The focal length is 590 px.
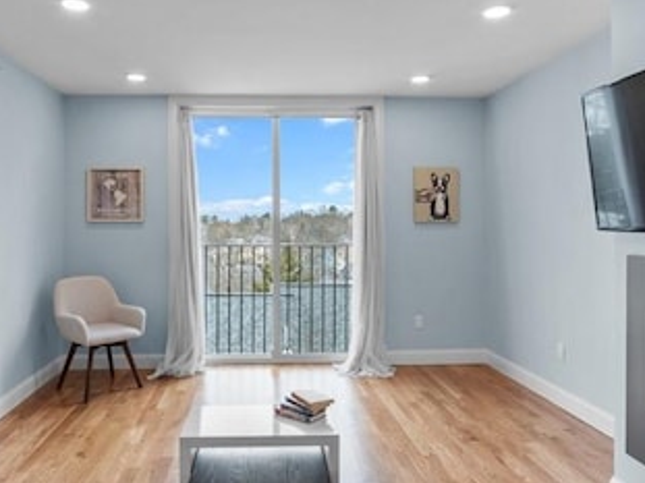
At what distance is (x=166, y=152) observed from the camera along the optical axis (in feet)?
16.7

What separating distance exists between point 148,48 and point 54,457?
2507mm

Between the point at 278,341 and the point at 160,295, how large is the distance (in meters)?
1.14

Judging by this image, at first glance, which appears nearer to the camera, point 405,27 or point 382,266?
point 405,27

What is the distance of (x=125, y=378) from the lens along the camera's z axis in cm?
477

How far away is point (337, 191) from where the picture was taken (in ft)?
17.6

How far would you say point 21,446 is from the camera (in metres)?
3.26

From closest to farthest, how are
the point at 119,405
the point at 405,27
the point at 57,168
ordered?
the point at 405,27
the point at 119,405
the point at 57,168

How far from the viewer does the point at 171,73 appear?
428cm

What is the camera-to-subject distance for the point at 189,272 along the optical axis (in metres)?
5.02

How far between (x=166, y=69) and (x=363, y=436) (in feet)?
9.35

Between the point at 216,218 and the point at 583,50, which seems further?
the point at 216,218

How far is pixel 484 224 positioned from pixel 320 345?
1.86 meters

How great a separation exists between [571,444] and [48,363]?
3.85 meters

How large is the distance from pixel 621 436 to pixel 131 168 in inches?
162

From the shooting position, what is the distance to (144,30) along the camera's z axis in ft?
10.9

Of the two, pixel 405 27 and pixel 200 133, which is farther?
pixel 200 133

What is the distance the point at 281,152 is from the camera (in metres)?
5.27

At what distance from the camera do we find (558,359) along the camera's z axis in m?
4.27

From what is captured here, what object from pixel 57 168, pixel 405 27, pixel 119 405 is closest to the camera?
pixel 405 27

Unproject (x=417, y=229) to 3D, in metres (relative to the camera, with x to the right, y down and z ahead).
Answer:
(0.84, -0.11, 5.35)

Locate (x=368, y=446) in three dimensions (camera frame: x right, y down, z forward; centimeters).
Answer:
(25, 118, 340)

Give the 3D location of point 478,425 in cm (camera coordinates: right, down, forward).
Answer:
(96, 116, 379)
